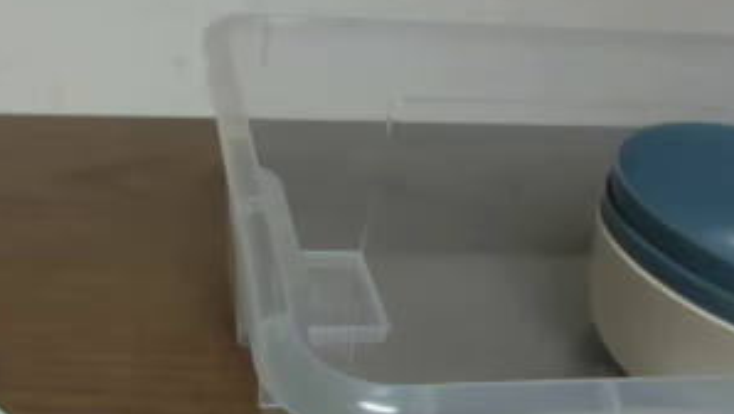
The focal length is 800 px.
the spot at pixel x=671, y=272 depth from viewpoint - 33.3 cm
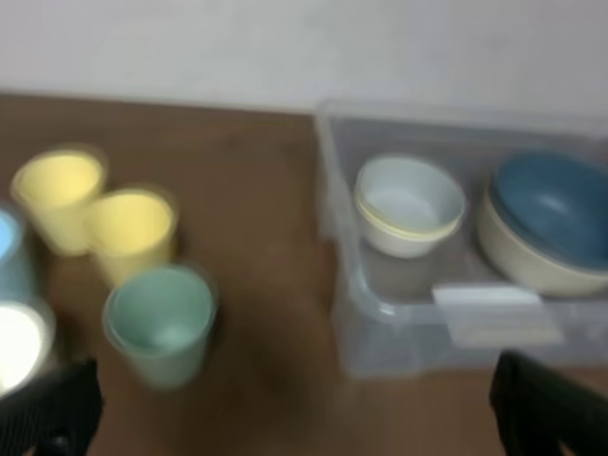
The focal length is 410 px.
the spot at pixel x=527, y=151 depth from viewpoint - 49.8 cm
